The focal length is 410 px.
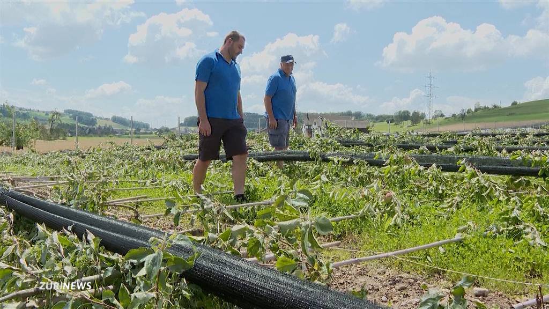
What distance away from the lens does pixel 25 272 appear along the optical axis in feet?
5.54

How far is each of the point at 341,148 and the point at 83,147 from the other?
1091cm

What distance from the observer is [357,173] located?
462 centimetres

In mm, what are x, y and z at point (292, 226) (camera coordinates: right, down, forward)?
(74, 298, 1715)

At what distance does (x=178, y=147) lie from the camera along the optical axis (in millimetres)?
10234

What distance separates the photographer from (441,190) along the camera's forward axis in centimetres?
378

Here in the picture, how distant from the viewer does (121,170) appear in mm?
6008

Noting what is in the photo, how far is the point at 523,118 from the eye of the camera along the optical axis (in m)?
74.9

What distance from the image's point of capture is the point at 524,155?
3.81 meters

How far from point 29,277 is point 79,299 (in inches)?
11.3

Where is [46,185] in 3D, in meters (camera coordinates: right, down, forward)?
(-2.12, 0.29, 3.86)

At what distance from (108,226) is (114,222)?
0.04 metres

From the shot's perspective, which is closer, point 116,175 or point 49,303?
point 49,303

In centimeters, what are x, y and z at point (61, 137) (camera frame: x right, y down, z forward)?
(-1942, -154, 3781)

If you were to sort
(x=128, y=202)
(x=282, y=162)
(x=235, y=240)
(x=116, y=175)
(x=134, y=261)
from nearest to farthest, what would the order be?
(x=134, y=261)
(x=235, y=240)
(x=128, y=202)
(x=116, y=175)
(x=282, y=162)

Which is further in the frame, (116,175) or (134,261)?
(116,175)

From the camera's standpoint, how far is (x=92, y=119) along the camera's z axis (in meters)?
61.7

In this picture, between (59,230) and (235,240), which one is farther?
(59,230)

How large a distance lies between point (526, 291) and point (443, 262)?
41 centimetres

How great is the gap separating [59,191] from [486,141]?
674 centimetres

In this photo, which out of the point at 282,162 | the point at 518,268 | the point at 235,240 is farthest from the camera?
the point at 282,162

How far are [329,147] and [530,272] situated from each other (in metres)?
4.48

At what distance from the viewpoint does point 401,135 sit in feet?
32.6
